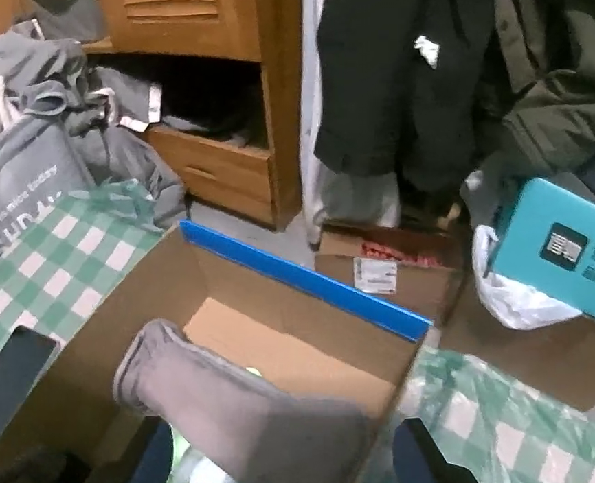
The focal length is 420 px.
the spot at (x=363, y=151) distance to camera (cm): 56.3
measured depth of the spot at (x=15, y=64) (cm): 67.2
the spot at (x=296, y=217) observed depth (cm): 102.4
the spot at (x=444, y=423) to the spot at (x=273, y=460) depth separation (cm): 5.7
camera-to-spot at (x=254, y=250) distance (cm): 32.1
camera range to the spot at (x=593, y=103) (cm): 36.2
